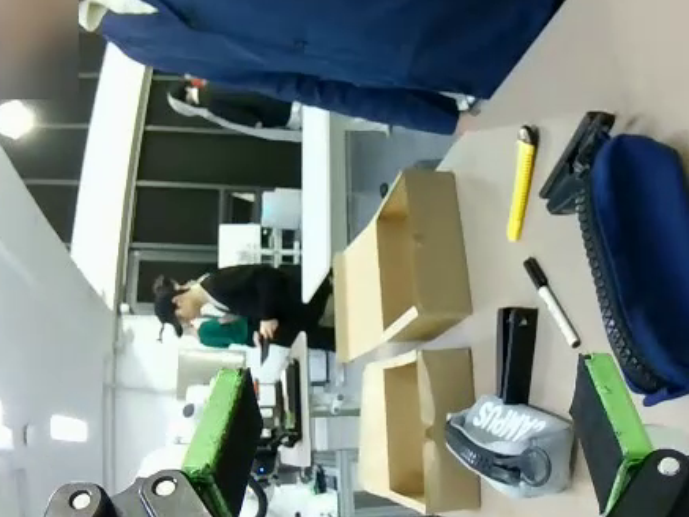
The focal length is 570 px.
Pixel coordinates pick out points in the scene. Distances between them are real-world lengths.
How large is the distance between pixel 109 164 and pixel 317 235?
4034 mm

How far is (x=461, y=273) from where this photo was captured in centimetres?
84.7

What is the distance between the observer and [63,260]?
4133 mm

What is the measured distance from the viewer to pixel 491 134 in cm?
77.3

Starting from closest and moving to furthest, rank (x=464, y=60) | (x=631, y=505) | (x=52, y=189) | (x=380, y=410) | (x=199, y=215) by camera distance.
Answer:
1. (x=631, y=505)
2. (x=464, y=60)
3. (x=380, y=410)
4. (x=52, y=189)
5. (x=199, y=215)

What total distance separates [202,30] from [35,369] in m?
3.503

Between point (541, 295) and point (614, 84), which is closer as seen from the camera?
point (614, 84)

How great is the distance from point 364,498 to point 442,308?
1.917 metres

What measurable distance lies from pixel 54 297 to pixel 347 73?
12.601ft

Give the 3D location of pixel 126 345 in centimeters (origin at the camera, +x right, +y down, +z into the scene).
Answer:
(-220.5, 89.6, 551.0)

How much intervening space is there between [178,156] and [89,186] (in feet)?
3.419

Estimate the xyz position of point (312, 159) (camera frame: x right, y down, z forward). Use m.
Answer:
(-0.134, -0.412, 2.387)

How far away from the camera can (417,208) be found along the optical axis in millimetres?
874

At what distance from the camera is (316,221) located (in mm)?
2306

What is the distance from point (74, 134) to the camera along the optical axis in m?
5.382

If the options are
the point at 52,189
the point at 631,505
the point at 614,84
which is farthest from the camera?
the point at 52,189

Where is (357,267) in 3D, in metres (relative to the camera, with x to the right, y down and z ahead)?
(0.024, 0.017, 1.126)

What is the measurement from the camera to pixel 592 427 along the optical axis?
0.116 metres

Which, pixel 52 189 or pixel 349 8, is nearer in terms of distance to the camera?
pixel 349 8

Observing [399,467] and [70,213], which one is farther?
[70,213]

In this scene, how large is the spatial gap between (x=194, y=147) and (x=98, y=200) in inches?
47.87

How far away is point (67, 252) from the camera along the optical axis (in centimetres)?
421.6

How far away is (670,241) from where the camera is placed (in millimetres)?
390
